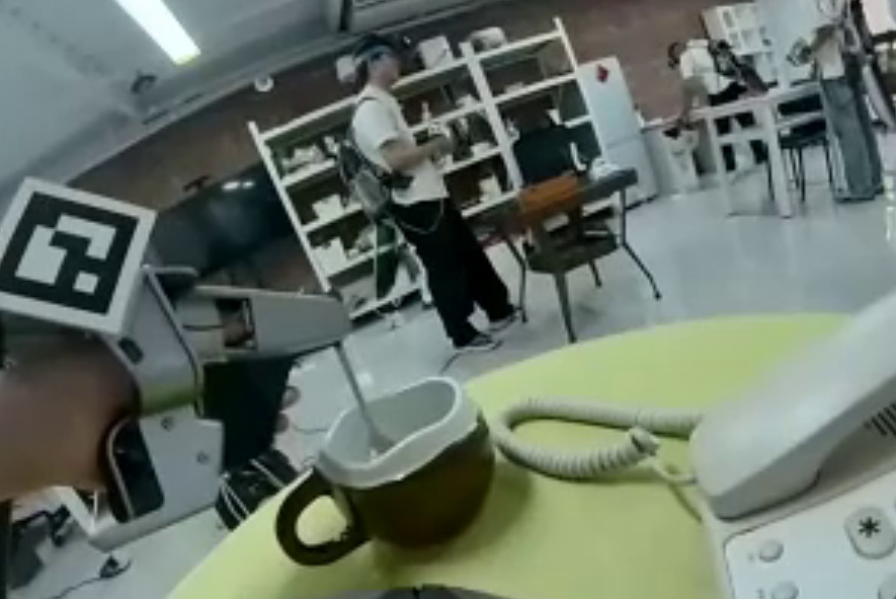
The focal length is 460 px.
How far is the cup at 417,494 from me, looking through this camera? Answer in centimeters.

22.4

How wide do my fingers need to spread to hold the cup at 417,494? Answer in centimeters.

12.0

